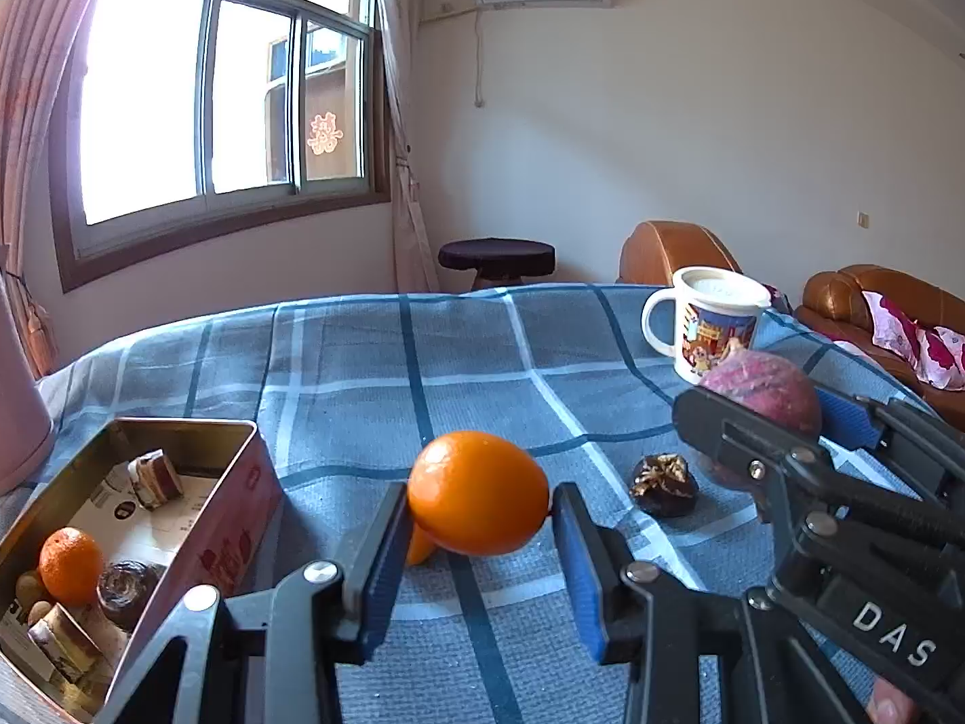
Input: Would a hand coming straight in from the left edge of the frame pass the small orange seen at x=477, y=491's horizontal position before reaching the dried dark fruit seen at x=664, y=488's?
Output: yes
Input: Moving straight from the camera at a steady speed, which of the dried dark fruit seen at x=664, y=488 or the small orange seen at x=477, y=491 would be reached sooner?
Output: the small orange
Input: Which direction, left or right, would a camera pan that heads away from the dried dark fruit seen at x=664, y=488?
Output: left
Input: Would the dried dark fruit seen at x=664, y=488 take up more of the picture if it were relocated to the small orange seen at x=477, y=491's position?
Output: yes
